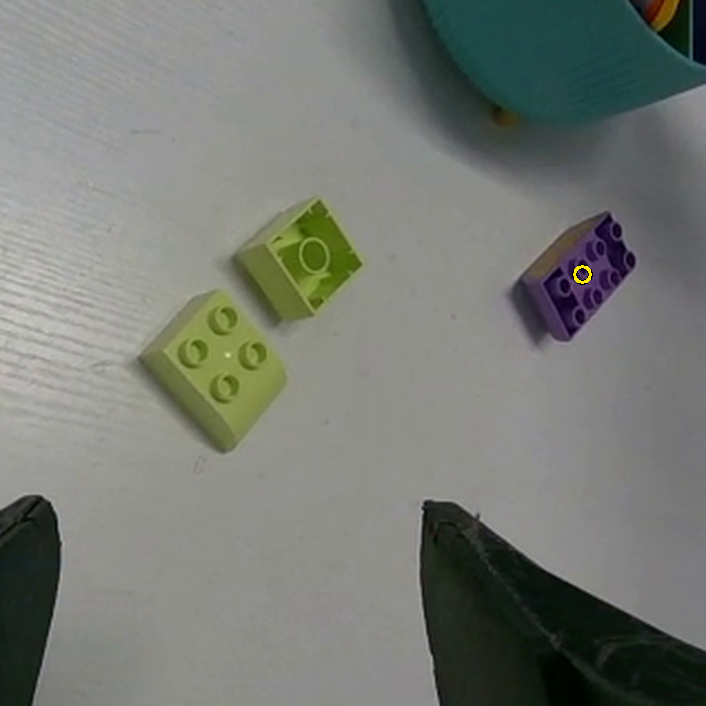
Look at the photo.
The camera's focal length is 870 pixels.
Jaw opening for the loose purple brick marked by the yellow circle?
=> 3.6 cm
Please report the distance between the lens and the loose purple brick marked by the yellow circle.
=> 39.3 cm
